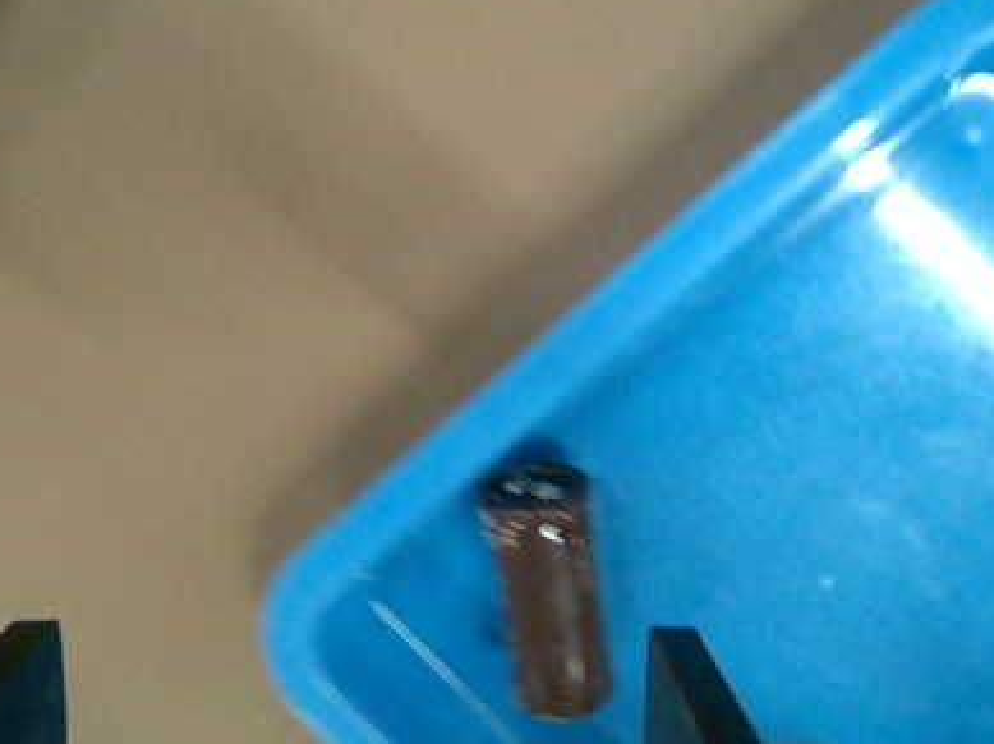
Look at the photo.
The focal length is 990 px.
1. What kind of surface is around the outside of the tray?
It's a plain, tan or brownish surface.
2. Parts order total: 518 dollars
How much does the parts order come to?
The parts order comes to 518 dollars.
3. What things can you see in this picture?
A tray, a small cylinder, and dark gripper fingers
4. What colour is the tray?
The tray is bright blue.
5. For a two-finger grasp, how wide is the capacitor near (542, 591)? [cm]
2.4 cm
